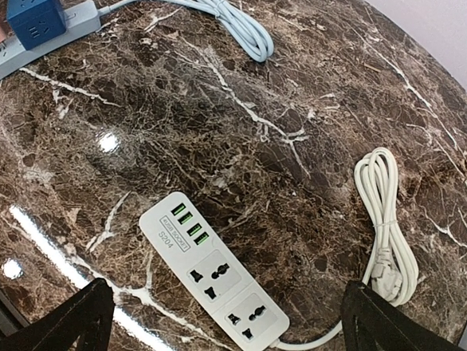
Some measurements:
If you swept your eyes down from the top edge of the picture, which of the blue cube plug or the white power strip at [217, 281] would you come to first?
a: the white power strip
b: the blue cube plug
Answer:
b
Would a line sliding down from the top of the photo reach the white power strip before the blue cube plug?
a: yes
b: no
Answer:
b
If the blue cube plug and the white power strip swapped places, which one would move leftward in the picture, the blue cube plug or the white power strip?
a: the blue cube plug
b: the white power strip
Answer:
b
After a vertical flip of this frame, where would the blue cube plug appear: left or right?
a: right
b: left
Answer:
b
